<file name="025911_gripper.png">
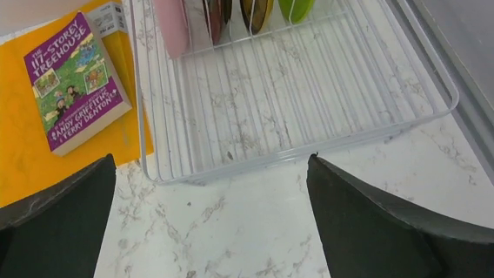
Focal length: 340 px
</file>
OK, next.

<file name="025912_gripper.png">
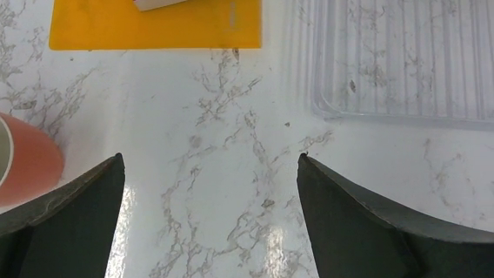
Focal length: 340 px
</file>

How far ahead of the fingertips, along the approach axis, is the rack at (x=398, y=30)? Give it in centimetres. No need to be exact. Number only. 23
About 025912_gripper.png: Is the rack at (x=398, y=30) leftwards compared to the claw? no
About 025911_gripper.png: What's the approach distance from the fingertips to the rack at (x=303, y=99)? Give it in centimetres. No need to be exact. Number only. 24
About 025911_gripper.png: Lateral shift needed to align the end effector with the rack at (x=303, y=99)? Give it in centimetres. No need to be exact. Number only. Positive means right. 12
